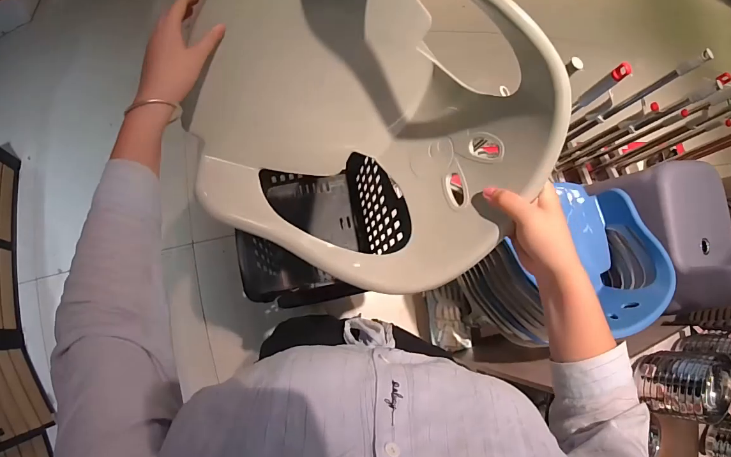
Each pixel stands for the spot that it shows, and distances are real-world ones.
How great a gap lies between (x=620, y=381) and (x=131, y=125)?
525 mm

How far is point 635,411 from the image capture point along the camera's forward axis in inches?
11.57

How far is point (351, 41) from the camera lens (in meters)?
0.420

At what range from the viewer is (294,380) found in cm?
26.6

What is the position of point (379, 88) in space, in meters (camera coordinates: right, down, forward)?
(0.014, -0.170, 0.461)

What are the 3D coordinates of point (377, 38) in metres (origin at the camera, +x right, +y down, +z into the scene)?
(0.009, -0.219, 0.420)

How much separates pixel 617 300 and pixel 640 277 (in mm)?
94

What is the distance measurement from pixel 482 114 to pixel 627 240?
61.9 cm

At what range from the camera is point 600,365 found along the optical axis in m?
0.319

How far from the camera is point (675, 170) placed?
0.742m

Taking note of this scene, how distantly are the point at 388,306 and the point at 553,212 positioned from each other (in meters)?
1.063

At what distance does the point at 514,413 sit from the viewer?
0.267 meters

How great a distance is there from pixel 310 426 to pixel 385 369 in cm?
8.2

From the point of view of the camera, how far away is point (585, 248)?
843 mm

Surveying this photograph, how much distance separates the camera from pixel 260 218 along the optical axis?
42.4 centimetres

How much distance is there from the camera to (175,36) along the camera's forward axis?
32.1 centimetres

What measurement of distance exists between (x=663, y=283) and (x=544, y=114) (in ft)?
1.946

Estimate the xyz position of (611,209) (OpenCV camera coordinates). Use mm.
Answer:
(580, -51, 808)
